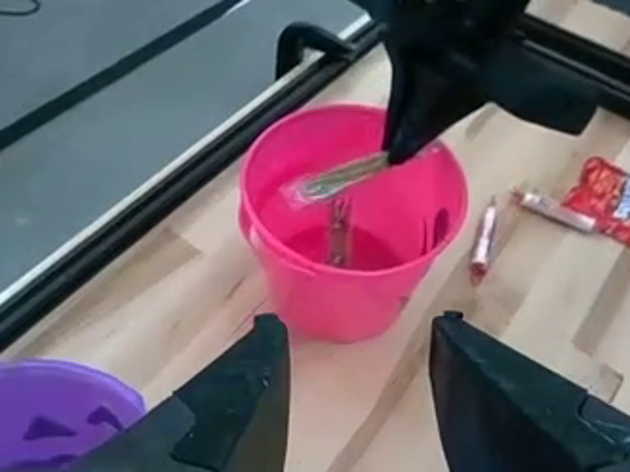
> How far from the camera would you say the surface at (x=610, y=326) is in mm? No need to be exact.
Around 477 mm.
> Work out how far the surface at (x=174, y=332) is from the camera's viewpoint. Use mm. No need to be exact.
Around 449 mm.
> Is the surface at (x=29, y=250) located more distant from the camera compared to the surface at (x=459, y=301)? Write 1 for yes and 0 for no.
1
> What's the depth of the surface at (x=433, y=288) in this frame in mm? No need to be exact.
Around 487 mm.
> Checking: how far is the surface at (x=176, y=366) from my camera right now in mm? No need to be exact.
Around 433 mm.
> Tell me the distance between the surface at (x=176, y=366) and the surface at (x=610, y=326). Use mm. No need to be exact.
Around 329 mm.
> How far is the surface at (x=391, y=324) from where the picture was taken in mm? No need to be exact.
Around 457 mm.
